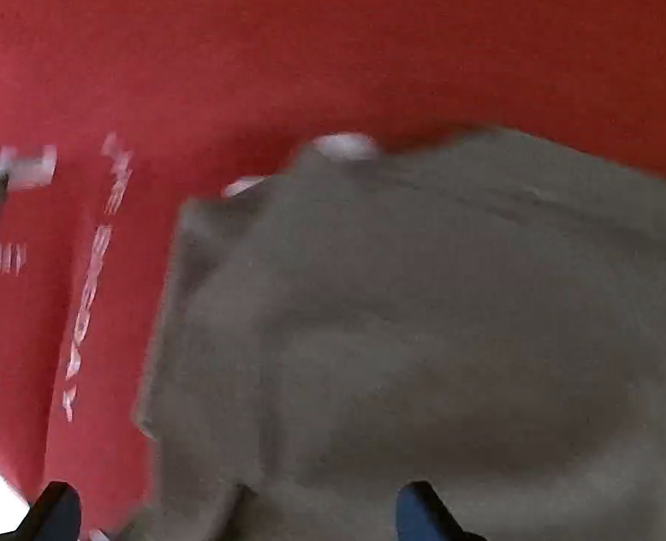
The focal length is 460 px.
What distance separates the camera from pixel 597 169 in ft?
0.647

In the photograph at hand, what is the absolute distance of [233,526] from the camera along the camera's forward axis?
0.179 metres

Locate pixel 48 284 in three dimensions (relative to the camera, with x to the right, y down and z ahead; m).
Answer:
(-0.327, 0.005, 0.461)

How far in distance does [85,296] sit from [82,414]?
120 mm

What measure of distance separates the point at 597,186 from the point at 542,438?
12.1 cm

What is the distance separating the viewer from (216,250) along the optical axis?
11.58 inches

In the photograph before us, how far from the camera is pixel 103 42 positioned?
24.5 cm

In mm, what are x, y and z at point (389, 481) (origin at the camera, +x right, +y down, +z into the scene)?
(30, 99, 203)

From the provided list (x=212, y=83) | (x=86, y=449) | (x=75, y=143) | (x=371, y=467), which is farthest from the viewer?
(x=75, y=143)

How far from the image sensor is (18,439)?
0.448 metres

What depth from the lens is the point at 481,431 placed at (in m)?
0.189

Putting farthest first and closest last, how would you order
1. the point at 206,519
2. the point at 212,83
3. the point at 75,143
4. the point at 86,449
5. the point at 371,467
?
the point at 75,143, the point at 86,449, the point at 212,83, the point at 371,467, the point at 206,519

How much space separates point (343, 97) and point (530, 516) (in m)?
0.234

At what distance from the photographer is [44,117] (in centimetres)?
36.8

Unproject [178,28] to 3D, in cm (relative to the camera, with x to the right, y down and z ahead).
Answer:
(-7.7, -14.2, 22.5)

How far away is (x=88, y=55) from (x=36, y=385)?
38.8 cm

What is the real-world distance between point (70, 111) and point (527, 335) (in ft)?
1.288

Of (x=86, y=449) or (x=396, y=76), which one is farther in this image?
(x=86, y=449)

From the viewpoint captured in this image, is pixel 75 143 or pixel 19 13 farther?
pixel 75 143

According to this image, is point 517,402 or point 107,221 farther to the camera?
point 107,221

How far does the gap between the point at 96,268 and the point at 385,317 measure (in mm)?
320

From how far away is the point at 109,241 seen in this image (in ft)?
1.334

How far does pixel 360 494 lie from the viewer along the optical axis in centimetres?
20.8
